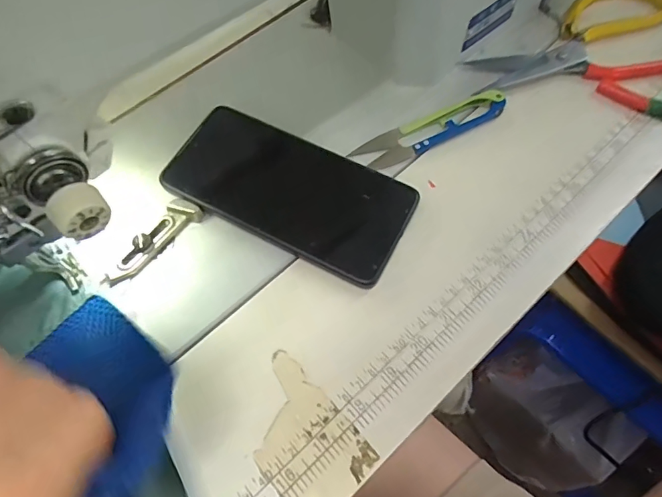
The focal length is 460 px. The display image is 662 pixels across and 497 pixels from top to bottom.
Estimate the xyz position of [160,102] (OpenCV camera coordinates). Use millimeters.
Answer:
(-133, -114, 362)

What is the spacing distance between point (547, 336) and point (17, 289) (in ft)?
1.653

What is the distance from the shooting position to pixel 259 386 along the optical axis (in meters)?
0.267

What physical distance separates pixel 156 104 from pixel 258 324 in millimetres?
200

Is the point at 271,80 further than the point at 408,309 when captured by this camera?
Yes

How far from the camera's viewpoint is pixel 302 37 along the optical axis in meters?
0.377

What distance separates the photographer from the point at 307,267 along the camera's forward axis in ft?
0.976

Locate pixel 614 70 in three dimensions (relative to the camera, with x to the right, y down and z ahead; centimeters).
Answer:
(19.7, -12.4, 32.3)

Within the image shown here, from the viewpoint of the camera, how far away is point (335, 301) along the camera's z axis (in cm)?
28.8

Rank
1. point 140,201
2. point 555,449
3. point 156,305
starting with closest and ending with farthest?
point 156,305 → point 140,201 → point 555,449

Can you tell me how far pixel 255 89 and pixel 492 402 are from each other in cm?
62.2

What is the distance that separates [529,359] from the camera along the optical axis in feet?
2.185

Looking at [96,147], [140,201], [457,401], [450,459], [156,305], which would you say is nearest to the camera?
[96,147]

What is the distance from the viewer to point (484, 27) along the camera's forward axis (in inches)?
13.43

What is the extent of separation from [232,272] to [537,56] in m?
0.278

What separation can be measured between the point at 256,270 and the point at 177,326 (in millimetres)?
58

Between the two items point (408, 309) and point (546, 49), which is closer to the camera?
point (408, 309)

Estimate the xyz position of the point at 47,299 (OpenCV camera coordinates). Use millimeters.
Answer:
(-173, 31, 283)

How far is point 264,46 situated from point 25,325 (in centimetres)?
26.4

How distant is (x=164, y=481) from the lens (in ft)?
0.779

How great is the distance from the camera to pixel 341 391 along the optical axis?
0.867 feet

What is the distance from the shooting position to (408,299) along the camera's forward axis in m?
0.287

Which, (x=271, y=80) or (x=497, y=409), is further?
(x=497, y=409)
